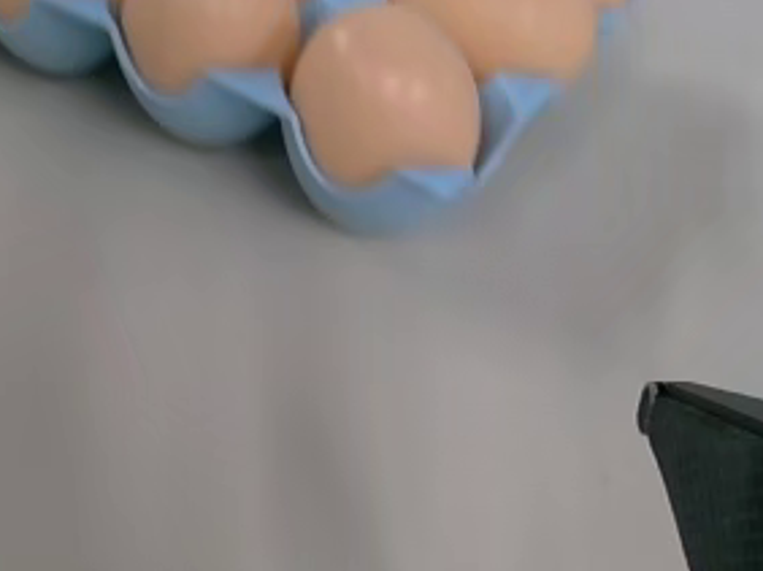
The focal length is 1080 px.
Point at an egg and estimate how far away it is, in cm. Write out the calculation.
Position in the image: (388, 101)
Endpoints: (296, 109), (471, 77)
Size in pixels = sqrt((471 - 296)**2 + (109 - 77)**2) = 178 px
Physical size ~ 3.9 cm
Distance = focal length * physical size / size in pixels = 1080 * 3.9 / 178 = 23.7 cm
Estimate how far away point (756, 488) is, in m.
0.083
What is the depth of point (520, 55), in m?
0.256
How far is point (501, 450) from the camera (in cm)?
21.1
